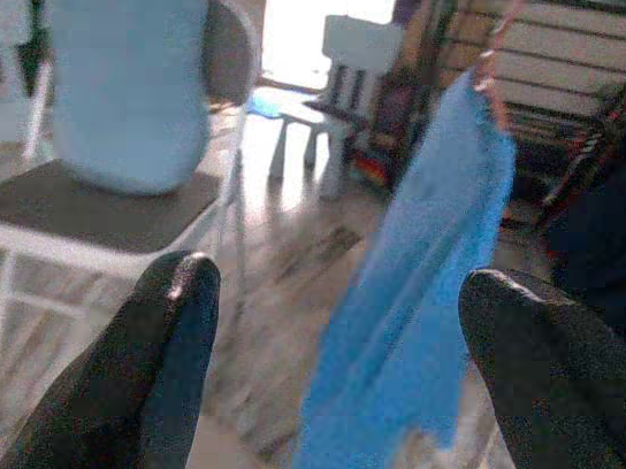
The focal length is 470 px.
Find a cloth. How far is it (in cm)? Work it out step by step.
Position in the image: (117, 150)
Endpoints: (57, 85), (202, 83)
Size in pixels = sqrt((202 - 57)^2 + (85 - 83)^2) = 145 px
Real size ≈ 25.3 cm
Distance = focal length * real size / size in pixels = 470 * 25.3 / 145 = 82.0 cm
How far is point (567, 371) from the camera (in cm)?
6.7
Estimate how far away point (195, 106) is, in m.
0.822
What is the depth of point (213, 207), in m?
0.880
